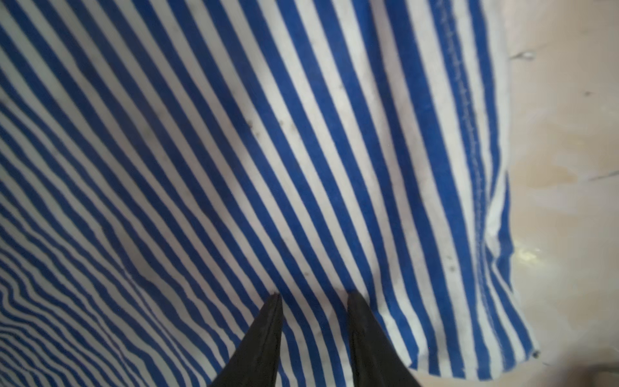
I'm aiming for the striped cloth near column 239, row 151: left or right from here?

The answer is left.

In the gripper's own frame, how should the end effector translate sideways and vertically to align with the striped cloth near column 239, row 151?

The gripper should go 25mm to the left and 64mm up.

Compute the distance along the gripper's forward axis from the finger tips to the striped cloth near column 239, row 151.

About 11mm along the axis.

